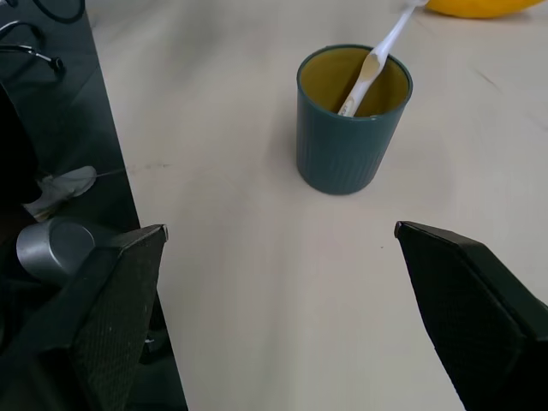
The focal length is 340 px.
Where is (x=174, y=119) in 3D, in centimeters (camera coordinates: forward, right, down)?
(34.8, -9.8, -8.9)

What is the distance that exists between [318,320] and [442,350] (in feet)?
0.556

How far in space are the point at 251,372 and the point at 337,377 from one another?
58mm

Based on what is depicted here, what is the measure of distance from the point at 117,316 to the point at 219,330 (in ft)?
0.605

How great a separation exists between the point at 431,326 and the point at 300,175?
22.6 centimetres

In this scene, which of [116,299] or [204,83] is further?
[204,83]

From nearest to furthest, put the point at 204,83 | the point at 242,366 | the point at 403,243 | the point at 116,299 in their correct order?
the point at 116,299 → the point at 403,243 → the point at 242,366 → the point at 204,83

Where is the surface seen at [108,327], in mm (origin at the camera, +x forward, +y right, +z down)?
(66, -32, 24)

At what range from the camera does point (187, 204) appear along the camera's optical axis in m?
0.296

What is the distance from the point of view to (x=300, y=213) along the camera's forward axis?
285 millimetres

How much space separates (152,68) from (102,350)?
391 mm

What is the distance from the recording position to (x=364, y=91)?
0.255m

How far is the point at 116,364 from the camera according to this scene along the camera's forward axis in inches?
2.66

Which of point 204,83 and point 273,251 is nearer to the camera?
point 273,251

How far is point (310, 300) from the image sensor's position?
9.84 inches

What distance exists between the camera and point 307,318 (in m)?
0.243

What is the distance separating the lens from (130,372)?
0.074m

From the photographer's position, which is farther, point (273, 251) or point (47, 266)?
point (47, 266)

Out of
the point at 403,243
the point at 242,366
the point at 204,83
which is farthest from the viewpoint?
the point at 204,83

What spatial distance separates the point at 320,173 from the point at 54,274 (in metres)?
0.315

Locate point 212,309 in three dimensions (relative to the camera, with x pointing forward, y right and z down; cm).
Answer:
(24.9, -4.2, 7.7)

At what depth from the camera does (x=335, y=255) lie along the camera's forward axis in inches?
10.42

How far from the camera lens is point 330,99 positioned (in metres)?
0.279
